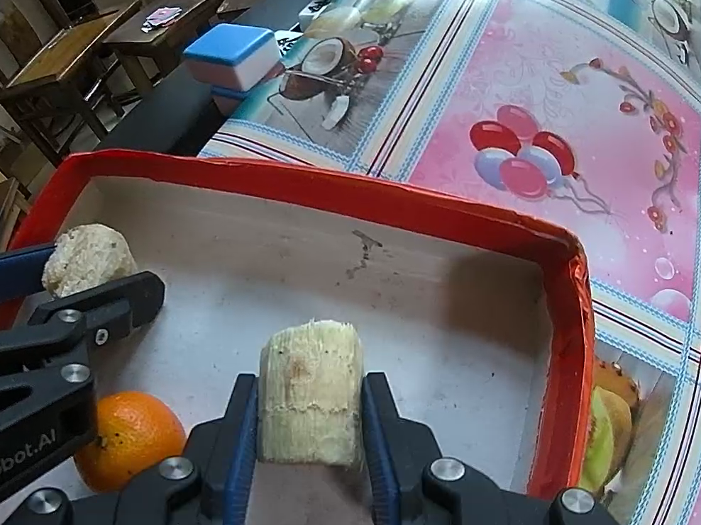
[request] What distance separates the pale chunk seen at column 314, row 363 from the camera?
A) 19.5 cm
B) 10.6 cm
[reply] B
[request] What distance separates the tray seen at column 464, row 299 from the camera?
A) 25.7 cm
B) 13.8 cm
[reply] B
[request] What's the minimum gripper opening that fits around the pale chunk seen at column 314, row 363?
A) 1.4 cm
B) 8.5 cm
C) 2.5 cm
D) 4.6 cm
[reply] C
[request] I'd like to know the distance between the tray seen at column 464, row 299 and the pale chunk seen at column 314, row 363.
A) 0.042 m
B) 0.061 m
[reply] B
